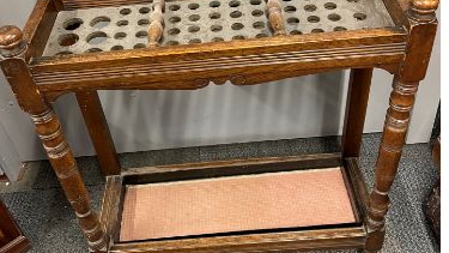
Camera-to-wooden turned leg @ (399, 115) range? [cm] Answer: 148
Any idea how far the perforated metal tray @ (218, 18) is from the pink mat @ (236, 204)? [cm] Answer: 53
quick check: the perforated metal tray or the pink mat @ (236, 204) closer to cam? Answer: perforated metal tray
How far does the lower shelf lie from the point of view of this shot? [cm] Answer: 185
